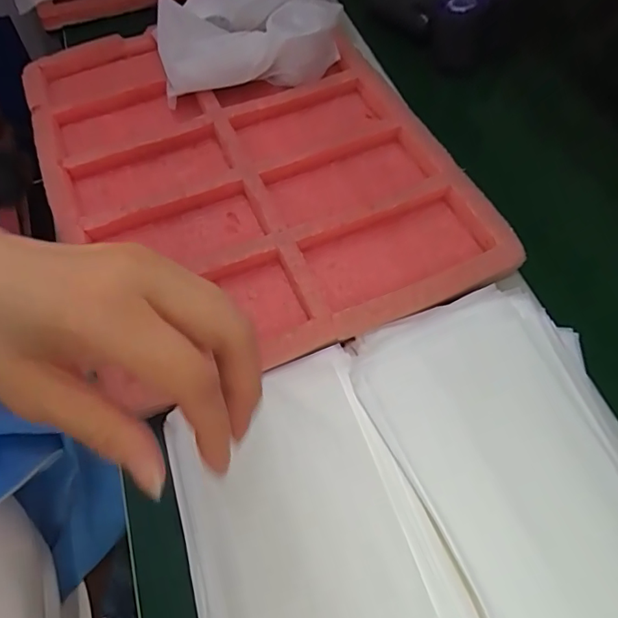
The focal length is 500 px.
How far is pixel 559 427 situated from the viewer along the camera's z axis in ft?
1.061

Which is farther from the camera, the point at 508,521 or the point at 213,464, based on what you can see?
the point at 508,521

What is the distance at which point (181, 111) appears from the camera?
0.491 metres

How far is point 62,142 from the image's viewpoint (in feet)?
1.595

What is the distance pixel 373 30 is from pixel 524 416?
1.760 ft

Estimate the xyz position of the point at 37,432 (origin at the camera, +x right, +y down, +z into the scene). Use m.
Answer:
(-0.148, 0.067, 0.257)

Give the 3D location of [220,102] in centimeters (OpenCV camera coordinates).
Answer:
(-8.9, -20.3, 48.3)

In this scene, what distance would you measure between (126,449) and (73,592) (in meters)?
0.258

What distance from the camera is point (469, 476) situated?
0.308 m

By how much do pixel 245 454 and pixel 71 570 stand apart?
0.170m

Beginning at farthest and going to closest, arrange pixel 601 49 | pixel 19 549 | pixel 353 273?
1. pixel 601 49
2. pixel 353 273
3. pixel 19 549

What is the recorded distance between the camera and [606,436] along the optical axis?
33.2 centimetres

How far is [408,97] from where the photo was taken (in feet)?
2.065

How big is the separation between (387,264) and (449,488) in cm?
17.4

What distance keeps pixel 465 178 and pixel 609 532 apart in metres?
0.280

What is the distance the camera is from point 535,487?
30.5 centimetres

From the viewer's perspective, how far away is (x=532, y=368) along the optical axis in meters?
0.337

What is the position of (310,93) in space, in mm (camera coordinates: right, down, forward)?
(0, -217, 504)

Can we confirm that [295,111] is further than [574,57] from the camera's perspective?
No

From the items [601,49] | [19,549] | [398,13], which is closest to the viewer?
[19,549]

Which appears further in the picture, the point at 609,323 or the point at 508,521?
the point at 609,323

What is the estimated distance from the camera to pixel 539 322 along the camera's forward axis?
0.358m

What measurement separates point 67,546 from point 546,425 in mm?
347
